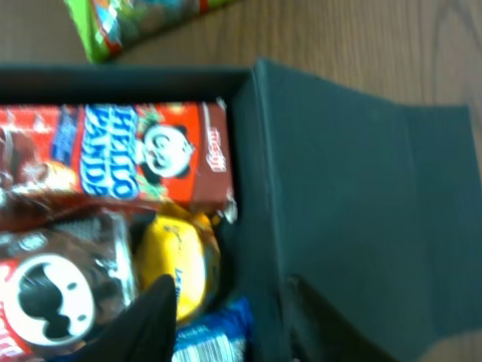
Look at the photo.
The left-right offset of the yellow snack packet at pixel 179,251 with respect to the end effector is 0.025 m to the left.
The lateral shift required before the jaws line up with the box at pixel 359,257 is 0.083 m to the right.
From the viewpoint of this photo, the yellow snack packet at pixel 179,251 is 0.173 m away.
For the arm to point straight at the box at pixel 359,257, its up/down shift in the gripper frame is 0.058 m down.
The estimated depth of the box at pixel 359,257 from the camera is 0.203 m.
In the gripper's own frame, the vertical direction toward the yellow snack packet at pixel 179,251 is down.
